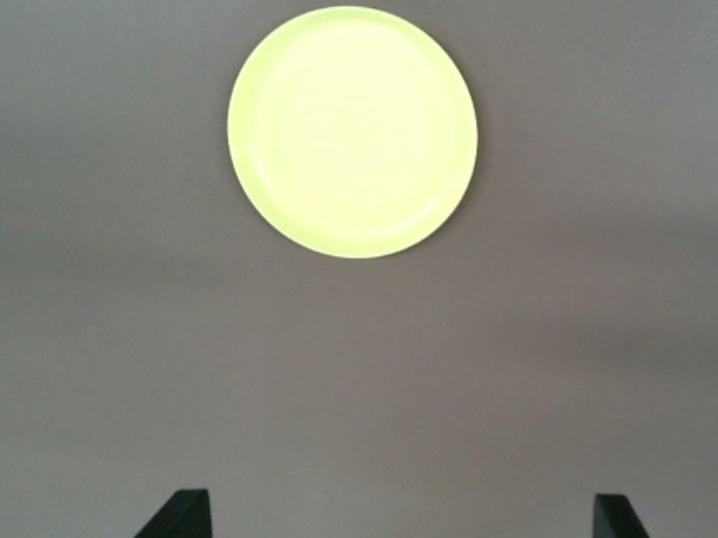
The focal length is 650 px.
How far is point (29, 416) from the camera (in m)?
0.571
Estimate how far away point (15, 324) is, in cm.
54.4
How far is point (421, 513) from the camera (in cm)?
60.5
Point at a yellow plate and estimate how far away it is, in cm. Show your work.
Location: (353, 124)
Edge pixels: (352, 7), (352, 257)
Span in the image = 257 - 7 = 250 px
Actual span ≈ 18.6 cm
Distance from the camera = focal length · actual span / span in the image = 650 · 18.6 / 250 = 48.4 cm
